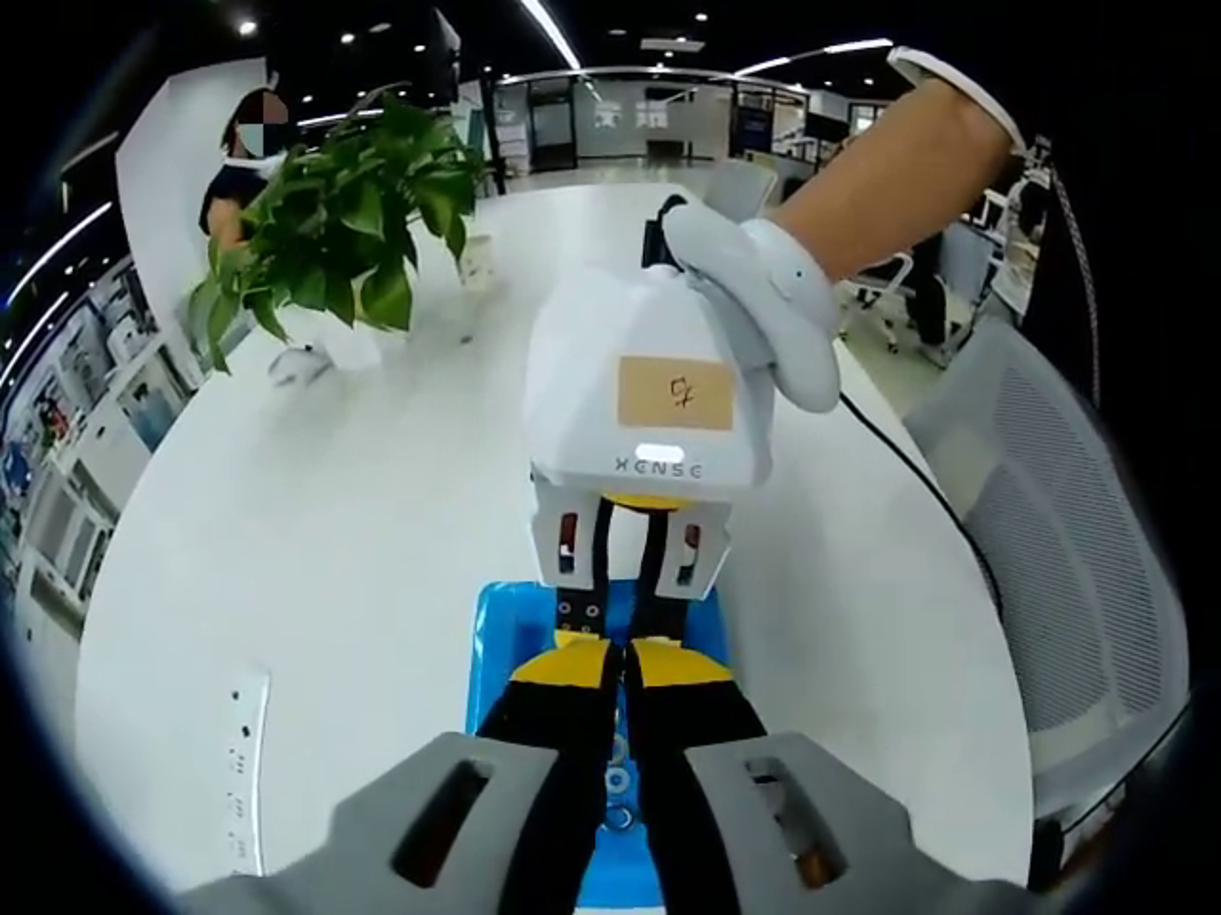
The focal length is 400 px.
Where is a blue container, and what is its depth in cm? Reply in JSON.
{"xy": [516, 618], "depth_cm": 21.2}
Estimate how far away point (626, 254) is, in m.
0.656
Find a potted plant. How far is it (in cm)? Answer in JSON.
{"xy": [329, 246], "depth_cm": 27.0}
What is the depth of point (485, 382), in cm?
40.2
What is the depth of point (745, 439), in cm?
8.8
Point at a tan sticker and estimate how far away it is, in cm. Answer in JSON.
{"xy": [662, 391], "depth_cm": 8.7}
